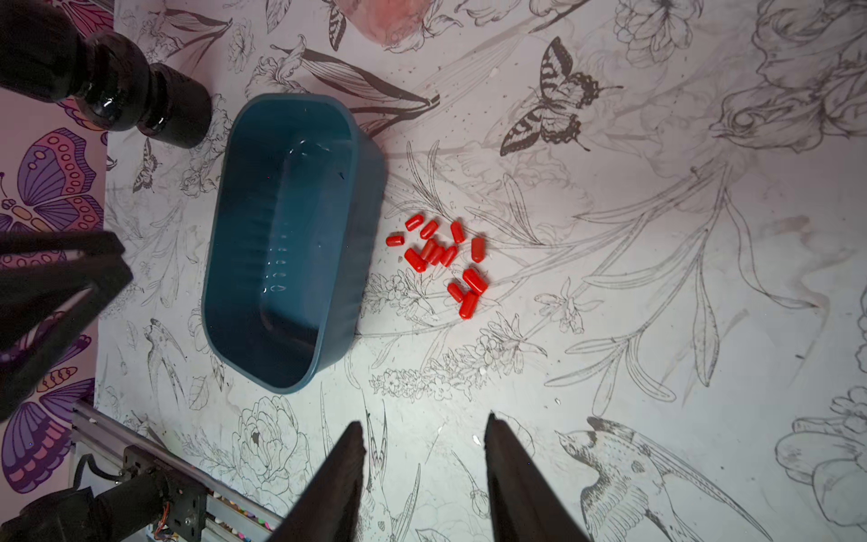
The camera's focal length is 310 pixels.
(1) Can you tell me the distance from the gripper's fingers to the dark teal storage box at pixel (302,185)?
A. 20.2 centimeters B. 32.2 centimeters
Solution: B
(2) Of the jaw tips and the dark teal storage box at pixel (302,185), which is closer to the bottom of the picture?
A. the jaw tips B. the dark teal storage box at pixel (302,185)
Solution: A
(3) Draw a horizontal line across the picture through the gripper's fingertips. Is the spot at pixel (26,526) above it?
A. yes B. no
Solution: B
